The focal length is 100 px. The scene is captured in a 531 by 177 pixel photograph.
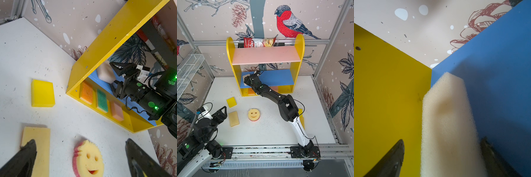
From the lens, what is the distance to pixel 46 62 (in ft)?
1.445

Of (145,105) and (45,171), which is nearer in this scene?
(45,171)

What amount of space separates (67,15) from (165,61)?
0.529 m

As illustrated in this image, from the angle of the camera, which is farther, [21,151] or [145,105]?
[145,105]

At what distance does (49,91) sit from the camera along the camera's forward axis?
344 mm

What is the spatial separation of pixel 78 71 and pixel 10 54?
26.0 centimetres

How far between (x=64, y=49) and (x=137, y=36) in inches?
17.19

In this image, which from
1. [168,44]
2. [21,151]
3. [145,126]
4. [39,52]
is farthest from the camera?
[145,126]

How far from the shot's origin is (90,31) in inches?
22.36

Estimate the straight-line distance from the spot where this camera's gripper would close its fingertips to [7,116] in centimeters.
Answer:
25.5

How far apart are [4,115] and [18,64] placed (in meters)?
0.176

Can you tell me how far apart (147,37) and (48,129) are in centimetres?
49.0

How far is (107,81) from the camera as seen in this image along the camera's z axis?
0.393 metres

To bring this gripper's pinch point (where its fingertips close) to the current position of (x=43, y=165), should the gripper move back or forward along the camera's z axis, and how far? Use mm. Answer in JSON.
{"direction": "forward", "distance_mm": 141}

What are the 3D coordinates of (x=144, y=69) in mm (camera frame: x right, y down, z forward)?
(204, -66, 385)

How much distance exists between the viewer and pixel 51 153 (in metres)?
0.279

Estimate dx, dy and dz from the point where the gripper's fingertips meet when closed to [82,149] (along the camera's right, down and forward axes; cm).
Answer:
(-1.1, 12.8, 21.6)

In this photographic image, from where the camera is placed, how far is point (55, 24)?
0.546 meters

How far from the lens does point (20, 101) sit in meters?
0.286

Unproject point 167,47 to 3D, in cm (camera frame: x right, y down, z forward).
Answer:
(32.1, -15.9, 43.3)

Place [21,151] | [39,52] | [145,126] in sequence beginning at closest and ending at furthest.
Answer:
[21,151] < [39,52] < [145,126]

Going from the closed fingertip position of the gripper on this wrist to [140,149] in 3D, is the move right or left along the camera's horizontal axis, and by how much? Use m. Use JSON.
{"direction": "right", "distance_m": 0.049}

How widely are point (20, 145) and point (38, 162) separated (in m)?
0.060

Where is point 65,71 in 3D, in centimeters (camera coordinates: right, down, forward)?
(-12.1, -8.4, 50.3)

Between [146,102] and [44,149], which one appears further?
[146,102]

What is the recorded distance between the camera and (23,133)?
0.238 metres

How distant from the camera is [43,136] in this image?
0.266m
